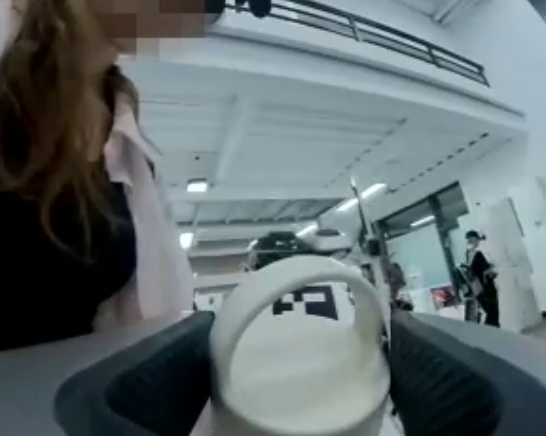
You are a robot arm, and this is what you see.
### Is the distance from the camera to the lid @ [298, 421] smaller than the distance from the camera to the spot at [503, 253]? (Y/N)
Y

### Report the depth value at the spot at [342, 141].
That's 318.4cm.

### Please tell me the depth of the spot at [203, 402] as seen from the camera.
Approximately 9.0cm.

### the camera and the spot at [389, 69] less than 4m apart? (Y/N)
Y

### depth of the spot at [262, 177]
Maybe 379.0cm.

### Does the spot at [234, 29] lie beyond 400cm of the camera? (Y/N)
N

